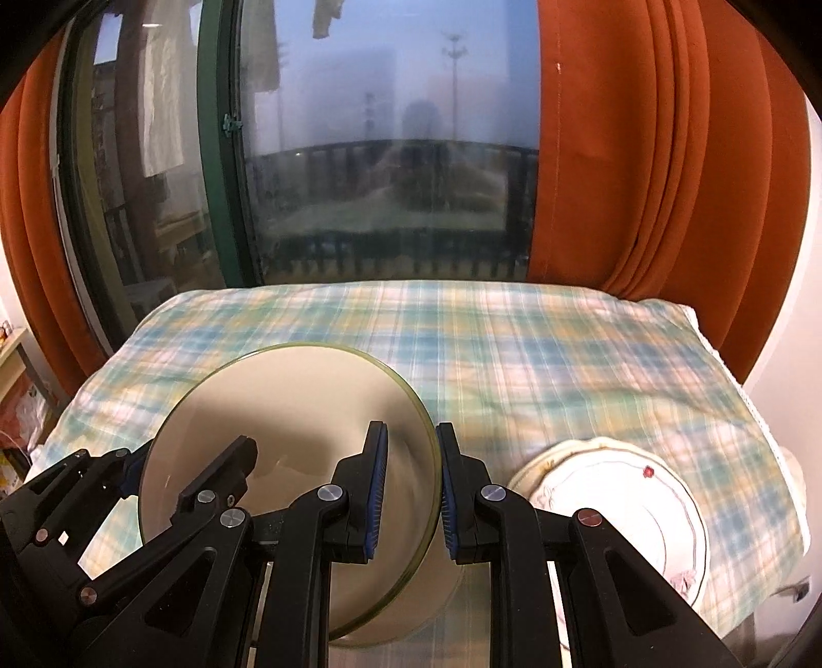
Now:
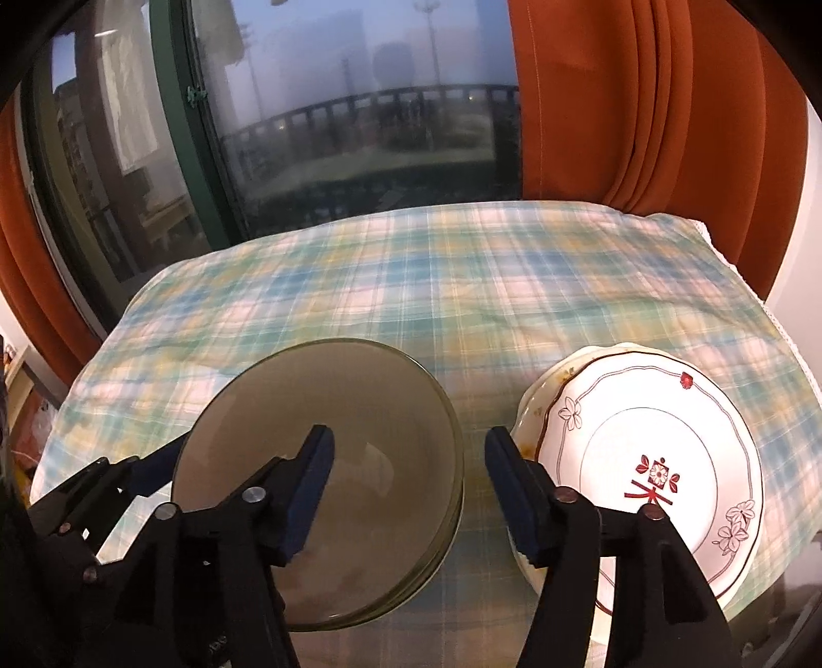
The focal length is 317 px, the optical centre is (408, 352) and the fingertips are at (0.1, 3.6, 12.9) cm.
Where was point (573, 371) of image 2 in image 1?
[553, 462]
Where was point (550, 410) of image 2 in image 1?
[531, 496]
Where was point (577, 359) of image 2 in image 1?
[557, 452]
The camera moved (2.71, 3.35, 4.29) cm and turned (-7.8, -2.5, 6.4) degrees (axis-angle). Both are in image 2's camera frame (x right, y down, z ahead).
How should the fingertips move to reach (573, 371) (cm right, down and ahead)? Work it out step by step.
In image 1: (553, 462)
Lens distortion: too large to triangulate
Depth ≈ 19.2 cm
Right of the camera ≈ 11.0 cm
Down from the camera ≈ 1.2 cm
Offset = (right, down, depth) − fingertips = (11.0, 1.2, 19.2) − (0.1, 3.6, 12.9) = (10.9, -2.4, 6.3) cm
Between the fingers? no
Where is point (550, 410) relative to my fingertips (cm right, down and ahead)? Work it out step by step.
In image 1: (531, 496)
Lens distortion: too large to triangulate
Depth ≈ 16.4 cm
Right of the camera ≈ 8.0 cm
Down from the camera ≈ 3.3 cm
Offset = (right, down, depth) − fingertips = (8.0, 3.3, 16.4) − (0.1, 3.6, 12.9) = (7.9, -0.3, 3.5) cm
Between the fingers? no
